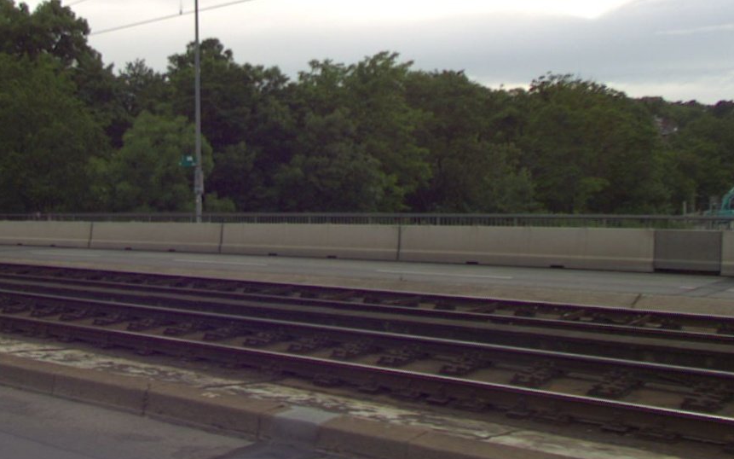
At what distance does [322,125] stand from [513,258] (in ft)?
78.9

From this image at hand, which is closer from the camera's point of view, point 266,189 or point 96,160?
point 96,160

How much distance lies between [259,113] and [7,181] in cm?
1374

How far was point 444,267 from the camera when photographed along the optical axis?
2116 cm

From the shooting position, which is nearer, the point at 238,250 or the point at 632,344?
the point at 632,344

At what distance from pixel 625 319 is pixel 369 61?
139ft

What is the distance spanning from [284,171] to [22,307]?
99.5 ft

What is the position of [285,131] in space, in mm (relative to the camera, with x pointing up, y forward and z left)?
(4848, 43340, 4186)

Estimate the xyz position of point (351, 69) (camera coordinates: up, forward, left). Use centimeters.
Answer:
(894, 4946, 92)

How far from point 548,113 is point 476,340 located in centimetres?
7144

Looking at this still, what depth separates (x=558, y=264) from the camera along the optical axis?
20.4 meters

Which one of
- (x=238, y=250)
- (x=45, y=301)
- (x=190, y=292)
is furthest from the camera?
(x=238, y=250)

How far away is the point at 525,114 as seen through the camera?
83.0 meters

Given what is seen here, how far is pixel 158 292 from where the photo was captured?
1374cm

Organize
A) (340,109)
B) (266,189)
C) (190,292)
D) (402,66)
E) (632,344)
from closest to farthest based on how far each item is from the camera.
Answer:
(632,344), (190,292), (266,189), (340,109), (402,66)

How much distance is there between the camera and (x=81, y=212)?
37047mm

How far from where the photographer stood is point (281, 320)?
427 inches

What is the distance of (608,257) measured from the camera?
65.3 feet

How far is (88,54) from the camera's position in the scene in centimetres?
6110

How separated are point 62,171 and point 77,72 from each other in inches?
917

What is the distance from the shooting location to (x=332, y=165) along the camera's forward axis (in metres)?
43.6

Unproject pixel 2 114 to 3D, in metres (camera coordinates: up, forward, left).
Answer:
(4.85, 35.03, 15.85)
